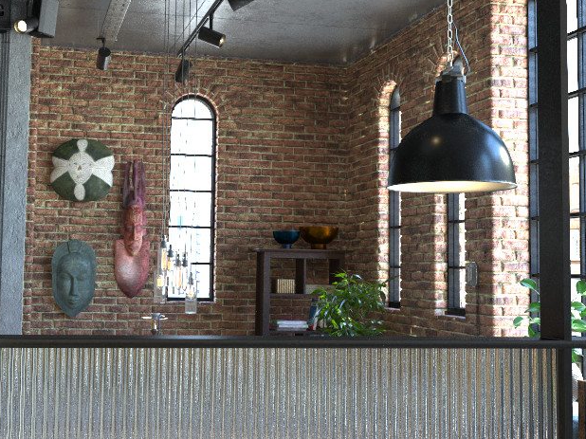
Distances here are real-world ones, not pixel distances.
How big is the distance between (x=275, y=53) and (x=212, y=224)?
5.06 ft

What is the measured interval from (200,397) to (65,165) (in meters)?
5.89

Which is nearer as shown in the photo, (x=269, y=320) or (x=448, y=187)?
(x=448, y=187)

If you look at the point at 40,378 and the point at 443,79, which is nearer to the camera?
the point at 40,378

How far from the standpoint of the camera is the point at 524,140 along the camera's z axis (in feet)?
17.4

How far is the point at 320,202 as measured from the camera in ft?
24.2

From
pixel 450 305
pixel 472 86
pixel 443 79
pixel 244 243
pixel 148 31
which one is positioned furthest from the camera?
pixel 244 243

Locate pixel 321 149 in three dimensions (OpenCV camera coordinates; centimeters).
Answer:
(24, -61, 740)

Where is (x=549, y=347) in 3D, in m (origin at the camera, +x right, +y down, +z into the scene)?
(0.32, 0.16, 1.10)

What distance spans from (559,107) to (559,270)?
208 mm

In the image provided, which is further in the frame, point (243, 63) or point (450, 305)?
point (243, 63)

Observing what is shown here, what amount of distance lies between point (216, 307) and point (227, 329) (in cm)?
21

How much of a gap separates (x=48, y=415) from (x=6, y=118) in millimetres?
4554

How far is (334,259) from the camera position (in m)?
7.14

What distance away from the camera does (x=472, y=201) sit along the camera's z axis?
17.8 ft

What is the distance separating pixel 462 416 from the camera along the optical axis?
1.07m

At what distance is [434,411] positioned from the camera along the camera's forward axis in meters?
1.06

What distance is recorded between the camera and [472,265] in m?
5.31

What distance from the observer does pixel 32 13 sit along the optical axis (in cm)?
512

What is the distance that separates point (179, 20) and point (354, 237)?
239 cm

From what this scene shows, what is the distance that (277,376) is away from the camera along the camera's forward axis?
100 centimetres

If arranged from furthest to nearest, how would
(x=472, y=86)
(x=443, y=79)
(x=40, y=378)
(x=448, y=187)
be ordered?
(x=472, y=86) > (x=448, y=187) > (x=443, y=79) > (x=40, y=378)

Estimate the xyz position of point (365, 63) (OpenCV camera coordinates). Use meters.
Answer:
(0.59, -1.30, 7.08)
